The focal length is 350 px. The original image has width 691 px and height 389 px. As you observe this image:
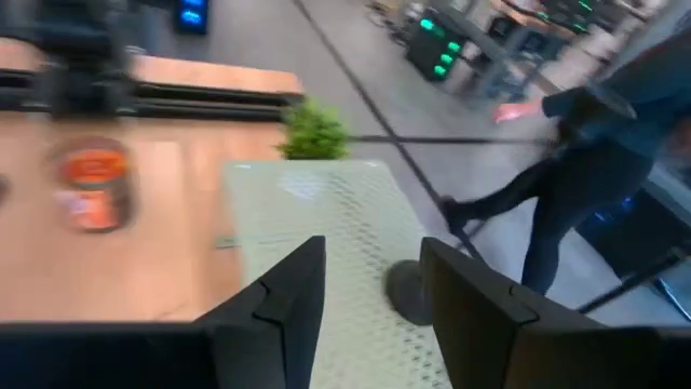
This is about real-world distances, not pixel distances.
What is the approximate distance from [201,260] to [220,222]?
67 mm

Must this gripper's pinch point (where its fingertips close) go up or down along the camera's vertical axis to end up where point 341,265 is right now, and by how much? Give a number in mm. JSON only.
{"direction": "down", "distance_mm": 52}

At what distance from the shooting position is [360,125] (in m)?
2.38

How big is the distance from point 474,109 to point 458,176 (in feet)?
3.89

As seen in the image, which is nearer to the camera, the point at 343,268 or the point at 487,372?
the point at 487,372

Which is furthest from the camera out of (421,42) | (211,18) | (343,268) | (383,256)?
(421,42)

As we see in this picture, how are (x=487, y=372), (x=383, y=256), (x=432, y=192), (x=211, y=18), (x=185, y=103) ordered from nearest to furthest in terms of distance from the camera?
(x=487, y=372), (x=383, y=256), (x=185, y=103), (x=432, y=192), (x=211, y=18)

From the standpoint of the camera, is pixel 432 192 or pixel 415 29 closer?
pixel 432 192

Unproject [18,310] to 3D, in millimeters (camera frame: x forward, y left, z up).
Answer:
(341, 318, -114)

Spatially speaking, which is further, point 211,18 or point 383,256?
point 211,18

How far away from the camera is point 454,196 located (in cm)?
219.9

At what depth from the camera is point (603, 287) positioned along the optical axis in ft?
6.83

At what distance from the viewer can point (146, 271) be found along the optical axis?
41.0 centimetres

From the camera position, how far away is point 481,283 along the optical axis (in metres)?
0.07

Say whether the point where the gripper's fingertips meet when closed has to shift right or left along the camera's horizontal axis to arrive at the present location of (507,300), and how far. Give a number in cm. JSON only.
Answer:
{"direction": "right", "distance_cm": 2.1}

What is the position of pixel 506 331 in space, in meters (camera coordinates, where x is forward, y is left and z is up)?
(0.061, -0.029, -0.024)

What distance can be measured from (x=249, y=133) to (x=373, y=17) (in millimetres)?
3907

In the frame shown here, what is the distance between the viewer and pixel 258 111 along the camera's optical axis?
66.8 cm

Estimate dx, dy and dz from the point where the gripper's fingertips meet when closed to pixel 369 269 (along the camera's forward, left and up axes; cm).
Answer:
(24.6, -1.6, -5.8)

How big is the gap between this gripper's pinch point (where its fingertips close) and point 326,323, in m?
0.21

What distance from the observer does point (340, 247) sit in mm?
360

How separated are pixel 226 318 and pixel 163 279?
40.9 centimetres

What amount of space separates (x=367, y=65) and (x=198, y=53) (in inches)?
55.99

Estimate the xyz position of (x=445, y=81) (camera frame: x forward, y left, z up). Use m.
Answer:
(3.438, -0.999, 1.100)

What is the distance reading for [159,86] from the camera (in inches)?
23.94

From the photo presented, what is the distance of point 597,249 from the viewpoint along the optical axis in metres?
2.33

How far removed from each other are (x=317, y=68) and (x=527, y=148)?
1930 millimetres
